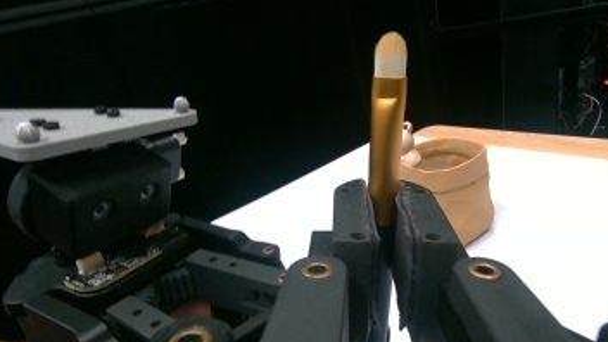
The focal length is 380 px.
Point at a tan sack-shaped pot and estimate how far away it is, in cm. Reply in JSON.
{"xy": [465, 208], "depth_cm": 30.4}
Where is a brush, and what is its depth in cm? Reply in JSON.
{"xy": [389, 61], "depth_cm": 8.7}
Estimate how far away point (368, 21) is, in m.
1.332
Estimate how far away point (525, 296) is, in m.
0.064
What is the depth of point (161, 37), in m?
0.894
